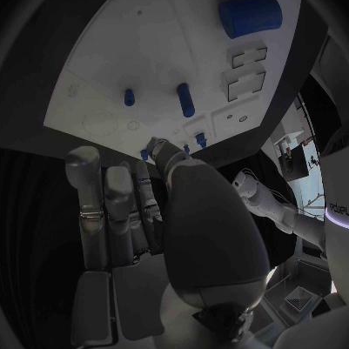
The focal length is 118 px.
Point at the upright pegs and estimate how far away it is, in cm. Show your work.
Pixel: (182, 100)
Opposite edges: (181, 84), (190, 116)
Size in pixels = √((190 − 181)² + (116 − 84)²) = 33 px
Physical size ≈ 4.1 cm
Distance from the camera = focal length × physical size ÷ size in pixels = 118 × 4.1 ÷ 33 = 14.7 cm
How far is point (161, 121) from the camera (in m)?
0.211
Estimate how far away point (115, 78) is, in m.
0.102
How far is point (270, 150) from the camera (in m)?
1.250
